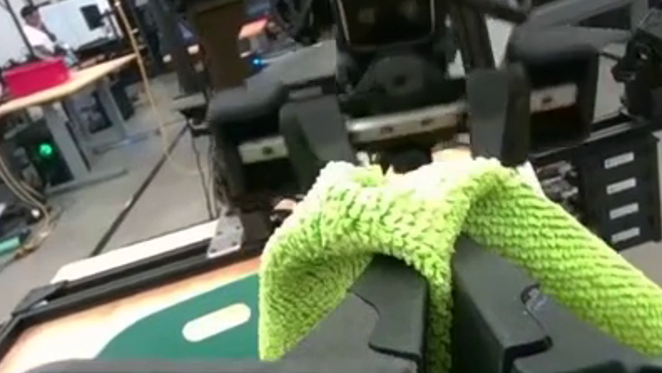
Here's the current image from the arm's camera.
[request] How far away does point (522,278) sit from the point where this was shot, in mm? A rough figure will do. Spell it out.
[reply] seventy-six millimetres
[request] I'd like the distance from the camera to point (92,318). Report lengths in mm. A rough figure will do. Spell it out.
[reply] seven hundred ninety-four millimetres
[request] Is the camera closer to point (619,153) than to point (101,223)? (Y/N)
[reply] Y
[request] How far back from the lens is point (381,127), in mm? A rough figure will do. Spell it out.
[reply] two hundred forty-eight millimetres
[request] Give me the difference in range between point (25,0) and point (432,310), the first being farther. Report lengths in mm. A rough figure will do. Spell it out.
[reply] four thousand nine hundred forty-two millimetres
